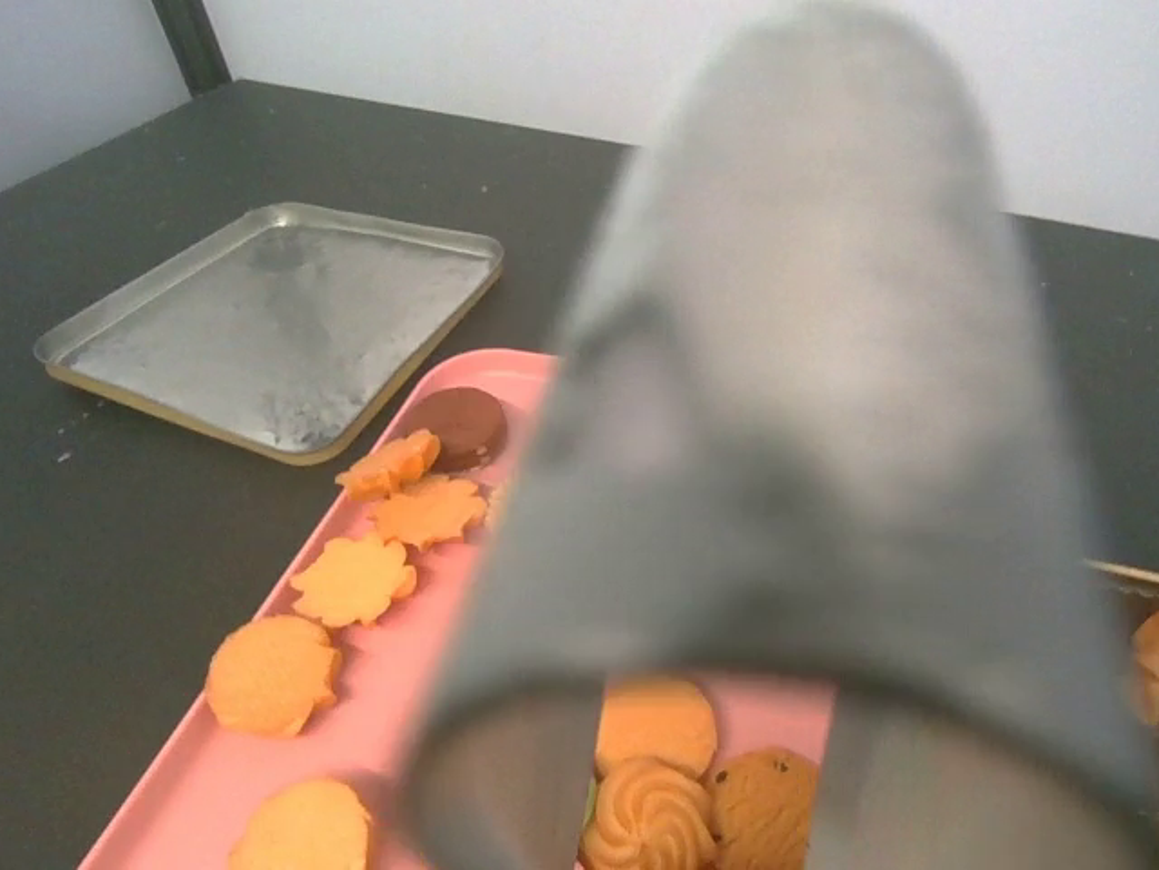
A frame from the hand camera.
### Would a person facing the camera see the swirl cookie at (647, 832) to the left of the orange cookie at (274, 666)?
yes

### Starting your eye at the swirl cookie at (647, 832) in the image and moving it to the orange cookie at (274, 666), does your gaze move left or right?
left

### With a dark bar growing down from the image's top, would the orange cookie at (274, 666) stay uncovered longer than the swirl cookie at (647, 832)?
no

